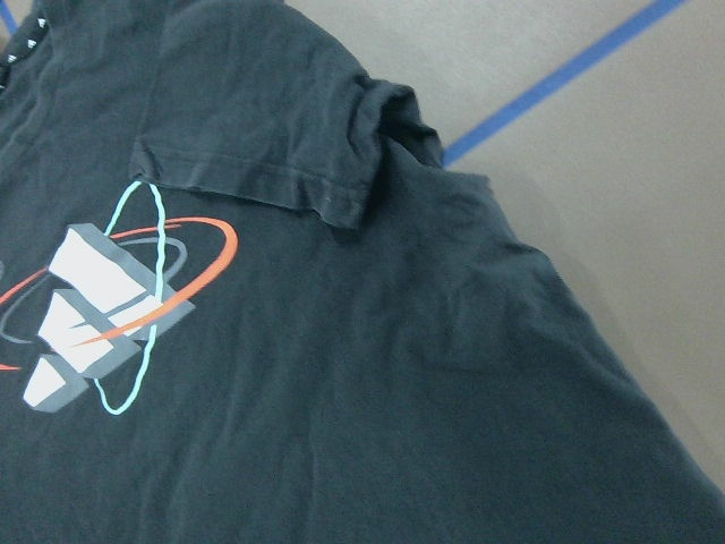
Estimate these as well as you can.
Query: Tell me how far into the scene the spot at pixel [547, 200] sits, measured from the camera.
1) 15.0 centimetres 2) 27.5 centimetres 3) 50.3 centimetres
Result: 2)
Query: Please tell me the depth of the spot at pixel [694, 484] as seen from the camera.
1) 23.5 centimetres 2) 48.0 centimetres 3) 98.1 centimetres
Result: 1)
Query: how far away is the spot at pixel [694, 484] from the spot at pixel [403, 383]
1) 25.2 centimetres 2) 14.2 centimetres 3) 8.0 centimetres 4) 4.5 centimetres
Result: 2)
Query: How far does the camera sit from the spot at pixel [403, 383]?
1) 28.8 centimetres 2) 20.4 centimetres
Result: 1)
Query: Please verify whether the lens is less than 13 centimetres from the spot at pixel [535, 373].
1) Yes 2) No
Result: 2)
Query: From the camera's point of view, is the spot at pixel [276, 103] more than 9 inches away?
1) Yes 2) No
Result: 1)
